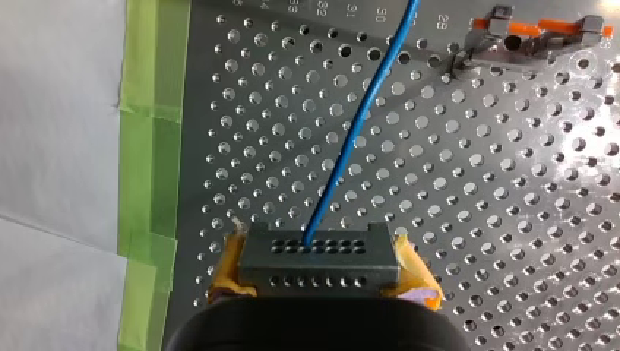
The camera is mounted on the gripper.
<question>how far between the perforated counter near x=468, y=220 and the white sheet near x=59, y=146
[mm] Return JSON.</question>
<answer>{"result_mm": 323}</answer>
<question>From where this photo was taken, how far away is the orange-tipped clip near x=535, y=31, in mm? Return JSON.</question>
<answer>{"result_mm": 136}</answer>
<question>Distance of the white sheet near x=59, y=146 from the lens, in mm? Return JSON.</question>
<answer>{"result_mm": 358}</answer>
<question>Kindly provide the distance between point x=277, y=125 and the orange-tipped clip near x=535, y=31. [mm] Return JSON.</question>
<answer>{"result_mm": 207}</answer>
